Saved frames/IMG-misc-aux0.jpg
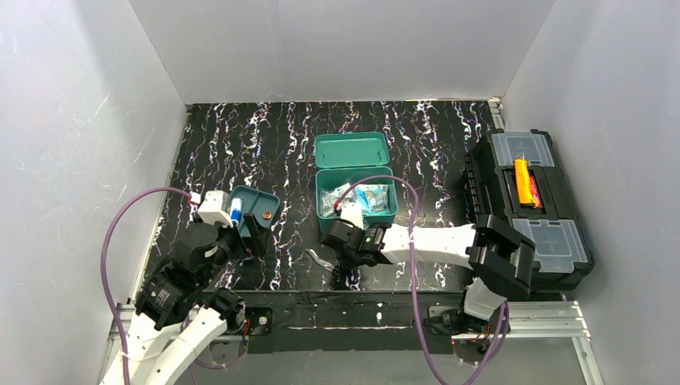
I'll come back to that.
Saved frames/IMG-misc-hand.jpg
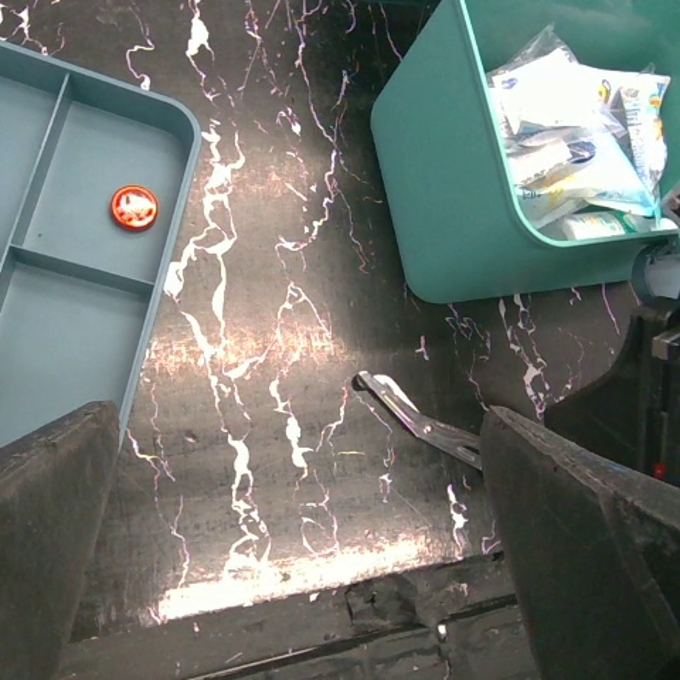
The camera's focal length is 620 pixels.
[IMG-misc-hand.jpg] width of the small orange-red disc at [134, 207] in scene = 2.6 centimeters
